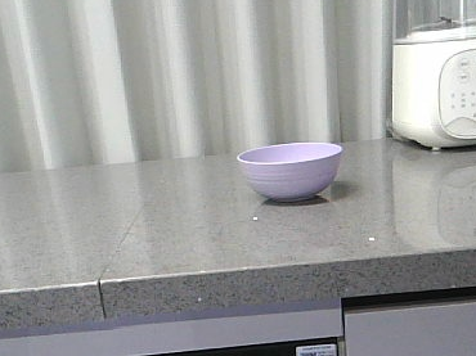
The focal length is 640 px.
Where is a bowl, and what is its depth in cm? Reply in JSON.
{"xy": [292, 171], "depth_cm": 76.5}
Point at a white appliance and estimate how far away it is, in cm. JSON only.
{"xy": [465, 85], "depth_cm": 96.8}
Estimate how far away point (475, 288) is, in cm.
63.3
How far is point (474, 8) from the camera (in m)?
1.012
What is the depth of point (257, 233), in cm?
70.4
